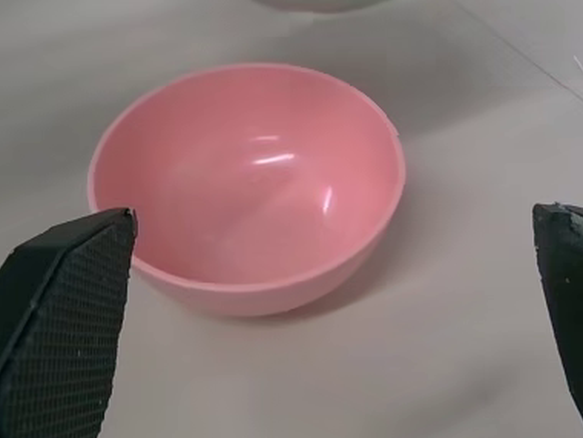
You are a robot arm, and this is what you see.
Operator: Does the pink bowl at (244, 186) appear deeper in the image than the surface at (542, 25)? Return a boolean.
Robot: False
